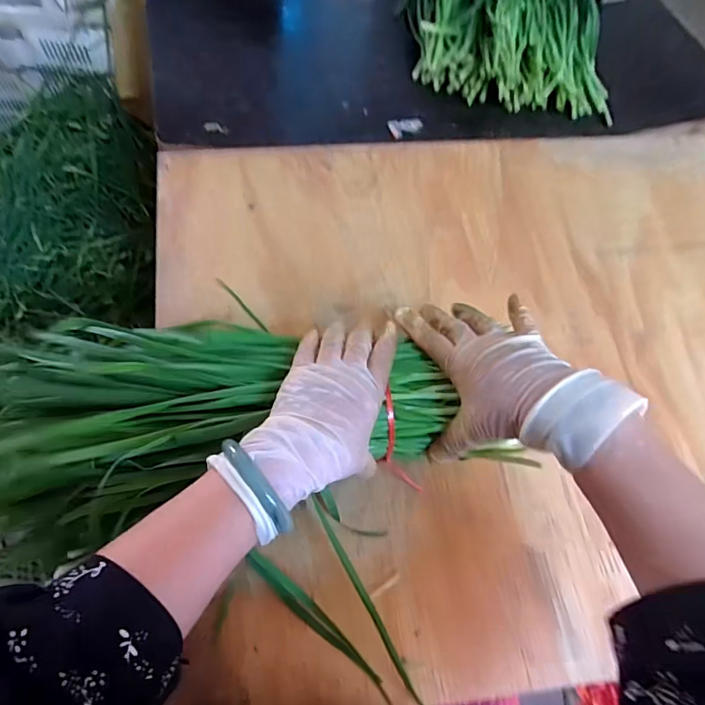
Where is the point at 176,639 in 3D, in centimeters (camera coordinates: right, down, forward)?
(-9.4, 15.3, 22.7)

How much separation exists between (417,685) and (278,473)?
224 mm

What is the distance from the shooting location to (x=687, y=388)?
0.520m

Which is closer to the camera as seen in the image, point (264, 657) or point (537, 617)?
point (264, 657)

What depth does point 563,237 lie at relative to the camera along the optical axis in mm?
594

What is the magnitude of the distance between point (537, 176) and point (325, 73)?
1.119 ft

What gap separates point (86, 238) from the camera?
0.929m

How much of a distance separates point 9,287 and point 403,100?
0.784 metres

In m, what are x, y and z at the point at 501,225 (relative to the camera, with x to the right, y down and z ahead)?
(0.171, -0.145, 0.593)

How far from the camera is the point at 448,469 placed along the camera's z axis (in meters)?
0.435

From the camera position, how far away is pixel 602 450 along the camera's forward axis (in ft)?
0.897

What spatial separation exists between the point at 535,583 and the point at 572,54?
73.7cm

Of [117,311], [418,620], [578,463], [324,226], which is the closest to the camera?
[578,463]

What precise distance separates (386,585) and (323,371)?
190mm

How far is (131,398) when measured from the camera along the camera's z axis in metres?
0.356

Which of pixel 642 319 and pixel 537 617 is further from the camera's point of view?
pixel 642 319

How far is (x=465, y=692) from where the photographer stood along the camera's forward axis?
1.146ft

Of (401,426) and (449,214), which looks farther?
(449,214)

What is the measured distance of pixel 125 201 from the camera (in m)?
0.956

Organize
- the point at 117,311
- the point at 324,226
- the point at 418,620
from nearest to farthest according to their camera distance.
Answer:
the point at 418,620 < the point at 324,226 < the point at 117,311

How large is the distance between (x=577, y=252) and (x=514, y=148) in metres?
0.174

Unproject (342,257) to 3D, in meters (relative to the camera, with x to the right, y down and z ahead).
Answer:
(-0.015, -0.103, 0.537)

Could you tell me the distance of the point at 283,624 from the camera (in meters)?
0.345
